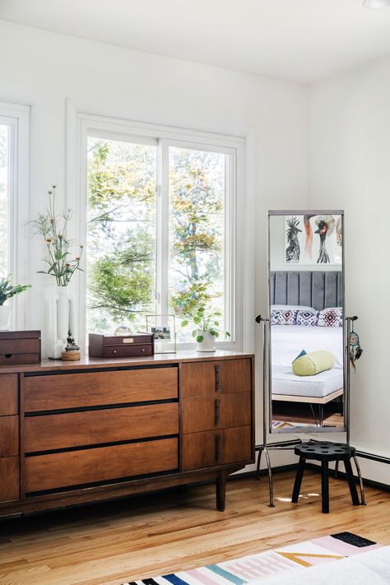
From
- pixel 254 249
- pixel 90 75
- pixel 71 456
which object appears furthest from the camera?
pixel 254 249

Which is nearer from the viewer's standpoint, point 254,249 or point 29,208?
point 29,208

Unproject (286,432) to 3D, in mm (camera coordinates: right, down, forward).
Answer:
(573, 873, 4062)

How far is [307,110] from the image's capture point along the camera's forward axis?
469 cm

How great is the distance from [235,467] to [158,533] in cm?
63

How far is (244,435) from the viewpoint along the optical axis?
3.77m

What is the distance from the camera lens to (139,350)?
3.58 meters

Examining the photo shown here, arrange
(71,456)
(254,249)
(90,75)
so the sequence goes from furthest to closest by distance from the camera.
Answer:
(254,249) → (90,75) → (71,456)

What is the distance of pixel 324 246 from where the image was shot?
156 inches

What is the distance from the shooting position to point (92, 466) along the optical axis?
3.21 metres

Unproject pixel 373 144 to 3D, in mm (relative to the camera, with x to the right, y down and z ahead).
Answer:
(1149, -956, 4199)

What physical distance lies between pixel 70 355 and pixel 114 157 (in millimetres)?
1301

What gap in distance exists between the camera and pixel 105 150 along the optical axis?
154 inches

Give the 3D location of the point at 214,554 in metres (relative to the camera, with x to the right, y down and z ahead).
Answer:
(0.09, 1.22, 3.01)

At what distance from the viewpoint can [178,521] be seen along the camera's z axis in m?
3.48

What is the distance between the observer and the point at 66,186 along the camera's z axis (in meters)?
3.70

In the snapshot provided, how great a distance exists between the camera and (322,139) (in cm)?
459

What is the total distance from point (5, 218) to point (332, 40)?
2.16m

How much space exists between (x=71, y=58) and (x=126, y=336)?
1.62 metres

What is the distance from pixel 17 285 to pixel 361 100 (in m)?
2.51

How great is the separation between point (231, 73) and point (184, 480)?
103 inches

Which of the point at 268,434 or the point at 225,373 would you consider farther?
the point at 268,434
